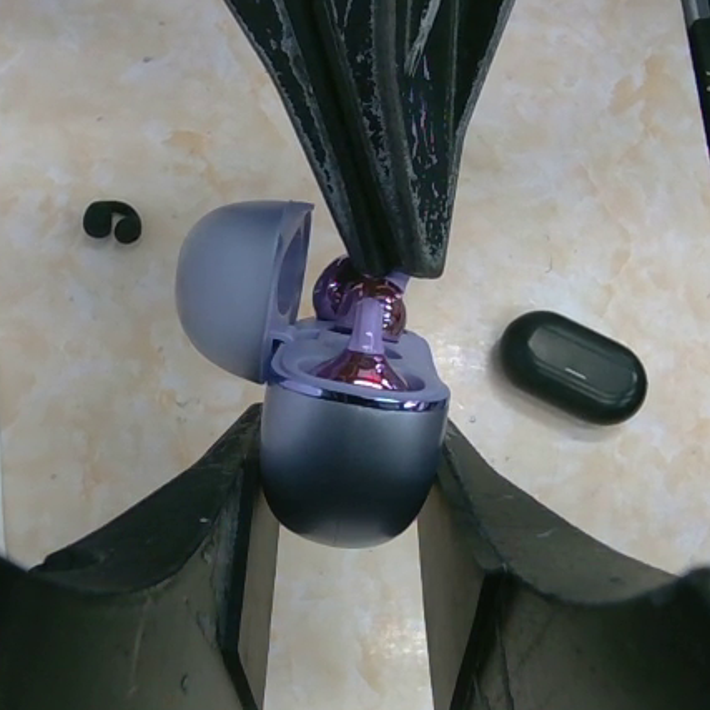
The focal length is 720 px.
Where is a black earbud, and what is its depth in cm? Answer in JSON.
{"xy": [102, 210], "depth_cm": 33.9}
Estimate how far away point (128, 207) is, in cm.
34.7
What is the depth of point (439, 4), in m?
0.115
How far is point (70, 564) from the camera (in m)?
0.071
